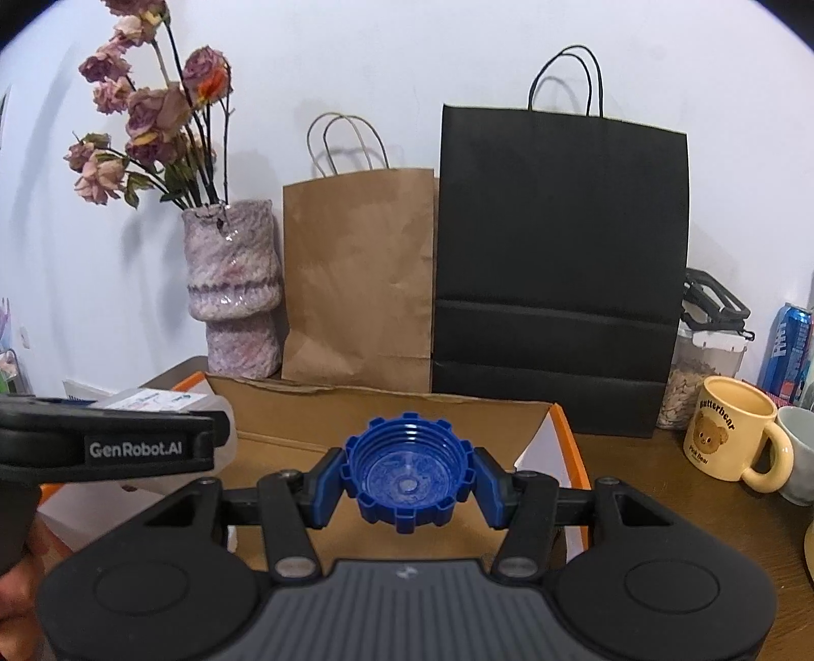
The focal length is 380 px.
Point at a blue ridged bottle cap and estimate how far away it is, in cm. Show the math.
Location: (408, 469)
Edges: (344, 484), (472, 460)
Span in pixels = √((472 - 344)² + (484 - 460)²) = 130 px
Physical span ≈ 4.7 cm
Distance = focal length · physical span / span in pixels = 380 · 4.7 / 130 = 13.7 cm
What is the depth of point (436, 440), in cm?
14.9
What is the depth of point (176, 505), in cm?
7.3
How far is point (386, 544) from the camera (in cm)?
24.0
